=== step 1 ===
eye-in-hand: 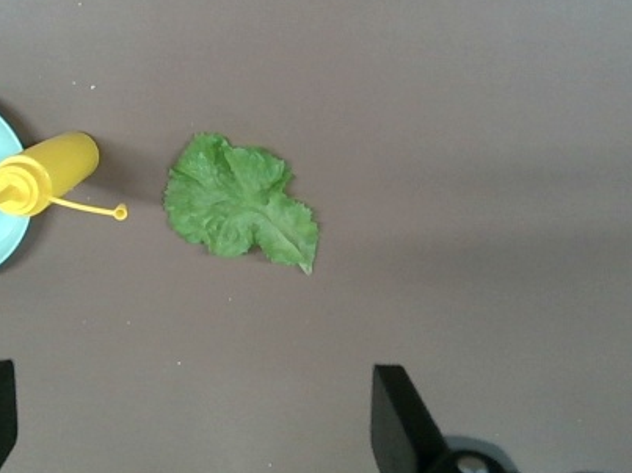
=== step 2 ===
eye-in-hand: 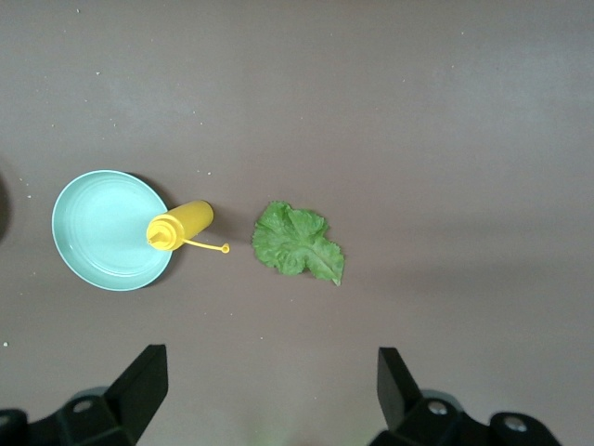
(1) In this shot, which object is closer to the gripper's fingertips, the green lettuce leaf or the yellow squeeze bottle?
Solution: the yellow squeeze bottle
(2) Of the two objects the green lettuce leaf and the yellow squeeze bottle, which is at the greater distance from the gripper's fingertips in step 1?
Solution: the green lettuce leaf
